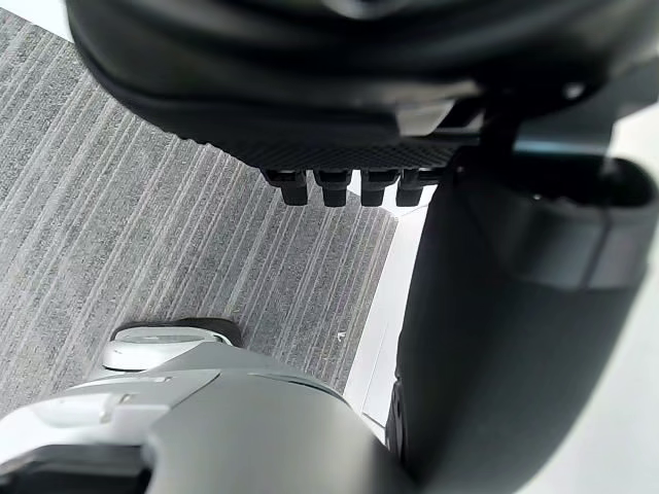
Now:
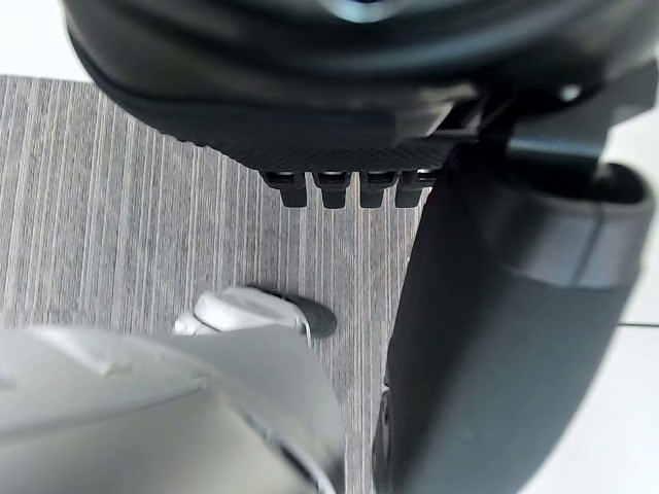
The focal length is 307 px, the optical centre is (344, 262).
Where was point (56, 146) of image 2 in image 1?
[19, 98]
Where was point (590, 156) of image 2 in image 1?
on the gripper
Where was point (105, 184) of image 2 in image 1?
[52, 154]
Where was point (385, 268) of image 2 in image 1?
[314, 334]
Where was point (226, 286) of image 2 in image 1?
[137, 302]
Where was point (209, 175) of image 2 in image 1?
[169, 184]
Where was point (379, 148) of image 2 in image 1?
on the gripper
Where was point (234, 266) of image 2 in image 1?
[156, 283]
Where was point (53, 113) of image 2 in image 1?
[31, 65]
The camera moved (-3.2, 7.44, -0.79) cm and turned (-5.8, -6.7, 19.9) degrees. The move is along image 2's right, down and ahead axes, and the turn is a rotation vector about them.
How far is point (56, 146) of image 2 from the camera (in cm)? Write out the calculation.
Same point in image 1: (19, 98)
Lens distortion: too large to triangulate
Depth ~ 53.9 cm
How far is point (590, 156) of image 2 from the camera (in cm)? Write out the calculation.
Same point in image 1: it moves with the camera, so can't triangulate
Depth ~ 5.0 cm
